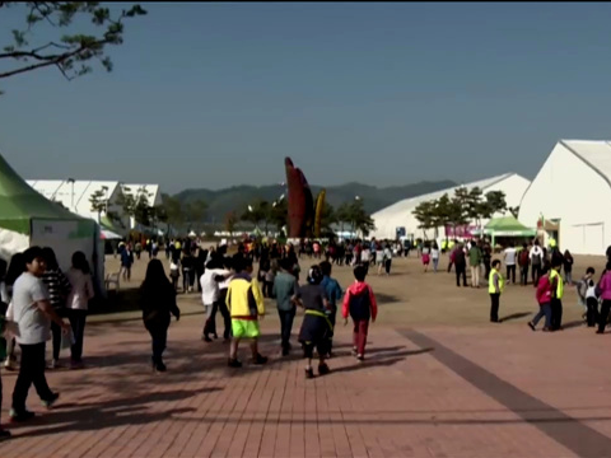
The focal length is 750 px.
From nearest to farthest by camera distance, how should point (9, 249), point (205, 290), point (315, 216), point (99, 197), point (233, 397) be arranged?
point (233, 397) → point (205, 290) → point (9, 249) → point (315, 216) → point (99, 197)

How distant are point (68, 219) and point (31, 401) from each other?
35.4ft

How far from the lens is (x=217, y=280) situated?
12167mm

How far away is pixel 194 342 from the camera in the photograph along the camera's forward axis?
1251cm

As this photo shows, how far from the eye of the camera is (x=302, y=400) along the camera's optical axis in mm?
7938

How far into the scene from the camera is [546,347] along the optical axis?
38.3ft

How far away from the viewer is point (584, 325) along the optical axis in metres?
14.8

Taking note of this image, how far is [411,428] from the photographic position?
6.64 metres

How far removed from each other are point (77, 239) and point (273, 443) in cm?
1358

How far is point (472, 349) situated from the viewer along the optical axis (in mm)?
11569

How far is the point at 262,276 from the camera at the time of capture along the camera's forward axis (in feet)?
67.7

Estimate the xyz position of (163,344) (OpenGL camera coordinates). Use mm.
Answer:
(-1814, -1476, -9707)

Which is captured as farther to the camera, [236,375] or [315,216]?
[315,216]

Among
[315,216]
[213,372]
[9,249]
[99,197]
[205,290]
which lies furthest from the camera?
[99,197]

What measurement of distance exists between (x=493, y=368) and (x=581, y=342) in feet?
10.6

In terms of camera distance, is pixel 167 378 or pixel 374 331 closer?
pixel 167 378

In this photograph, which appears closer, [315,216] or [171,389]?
[171,389]

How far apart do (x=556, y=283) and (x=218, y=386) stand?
7.61 meters

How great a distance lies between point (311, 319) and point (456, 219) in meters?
65.5

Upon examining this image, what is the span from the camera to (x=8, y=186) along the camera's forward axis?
60.5 ft

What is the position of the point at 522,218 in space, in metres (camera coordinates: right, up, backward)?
(22.10, 1.10, -75.34)

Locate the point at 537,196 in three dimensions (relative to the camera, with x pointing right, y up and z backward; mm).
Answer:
(22552, 3150, -71755)

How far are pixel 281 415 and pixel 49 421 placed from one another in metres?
2.13
